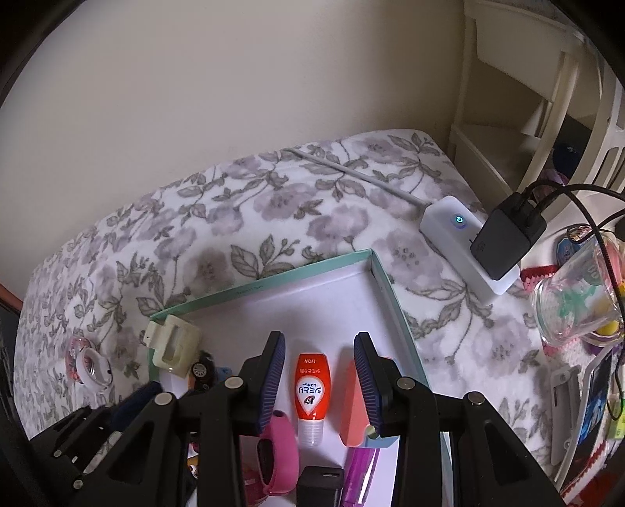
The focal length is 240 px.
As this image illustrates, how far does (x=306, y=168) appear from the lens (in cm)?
30.9

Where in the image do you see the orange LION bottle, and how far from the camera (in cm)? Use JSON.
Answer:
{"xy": [313, 390], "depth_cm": 16.1}

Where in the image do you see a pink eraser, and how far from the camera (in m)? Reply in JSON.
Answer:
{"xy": [352, 410], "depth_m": 0.144}

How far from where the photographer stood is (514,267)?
17.4 cm

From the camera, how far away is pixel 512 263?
142 millimetres

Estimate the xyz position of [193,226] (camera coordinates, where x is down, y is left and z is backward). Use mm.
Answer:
(-65, 164, -287)

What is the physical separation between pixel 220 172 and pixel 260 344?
0.280 metres

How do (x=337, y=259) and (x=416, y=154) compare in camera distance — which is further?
(x=416, y=154)

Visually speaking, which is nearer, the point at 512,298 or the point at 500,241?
the point at 500,241

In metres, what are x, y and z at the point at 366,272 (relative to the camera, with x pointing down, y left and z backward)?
(-0.003, -0.047, -0.223)

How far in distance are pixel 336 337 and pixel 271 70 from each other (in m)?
0.359

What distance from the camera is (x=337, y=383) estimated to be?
179 mm

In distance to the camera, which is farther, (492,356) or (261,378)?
(492,356)

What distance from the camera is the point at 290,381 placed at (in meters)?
0.185

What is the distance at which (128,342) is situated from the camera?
22.1cm

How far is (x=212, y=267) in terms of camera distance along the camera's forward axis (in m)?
0.252

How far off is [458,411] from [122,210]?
558 millimetres

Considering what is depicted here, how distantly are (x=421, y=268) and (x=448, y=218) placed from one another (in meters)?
0.059

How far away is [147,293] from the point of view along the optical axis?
250mm
